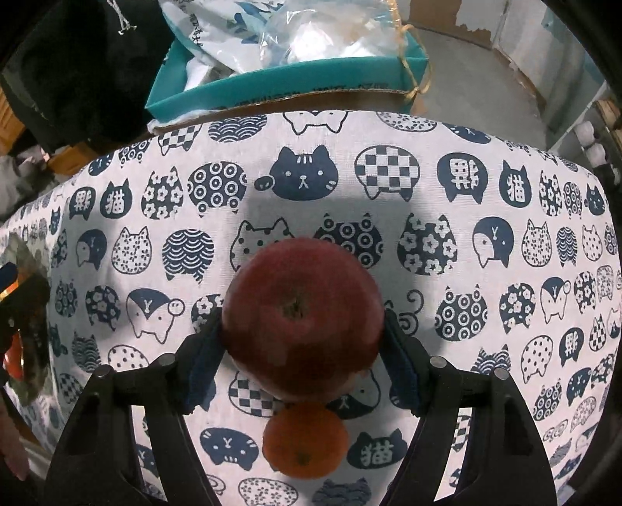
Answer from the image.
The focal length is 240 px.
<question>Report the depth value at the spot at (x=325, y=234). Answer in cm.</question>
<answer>~13.6 cm</answer>
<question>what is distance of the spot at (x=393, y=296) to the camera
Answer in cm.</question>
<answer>~12.8 cm</answer>
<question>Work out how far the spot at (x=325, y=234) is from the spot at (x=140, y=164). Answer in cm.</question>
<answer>~15.2 cm</answer>
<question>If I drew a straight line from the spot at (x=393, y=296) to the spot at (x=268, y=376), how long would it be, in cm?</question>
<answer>~8.3 cm</answer>
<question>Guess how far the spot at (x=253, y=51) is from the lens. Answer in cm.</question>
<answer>~22.7 cm</answer>
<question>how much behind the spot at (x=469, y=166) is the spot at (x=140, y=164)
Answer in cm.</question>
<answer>~2.8 cm</answer>
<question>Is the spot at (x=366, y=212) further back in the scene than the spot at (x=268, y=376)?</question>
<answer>Yes</answer>
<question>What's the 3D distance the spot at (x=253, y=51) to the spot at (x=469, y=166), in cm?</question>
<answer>~28.8 cm</answer>
